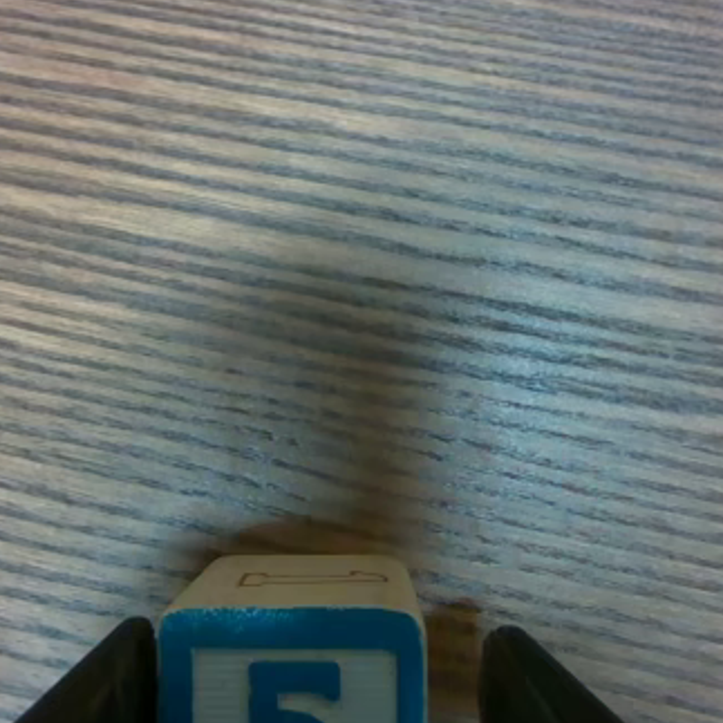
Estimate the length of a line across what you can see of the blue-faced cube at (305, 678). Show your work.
Physical span ≈ 2.8 cm
Edge pixels: (162, 678), (424, 678)
Span in the image = 424 - 162 = 262 px
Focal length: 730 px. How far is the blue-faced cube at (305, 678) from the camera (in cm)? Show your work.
Depth = focal length * physical span / span in the image = 730 * 2.8 / 262 = 7.8 cm
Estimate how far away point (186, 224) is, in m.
0.11
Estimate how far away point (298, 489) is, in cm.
11.2
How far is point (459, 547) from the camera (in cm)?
11.1
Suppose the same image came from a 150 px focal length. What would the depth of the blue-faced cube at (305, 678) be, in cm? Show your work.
Depth = focal length * physical span / span in the image = 150 * 2.8 / 262 = 1.6 cm
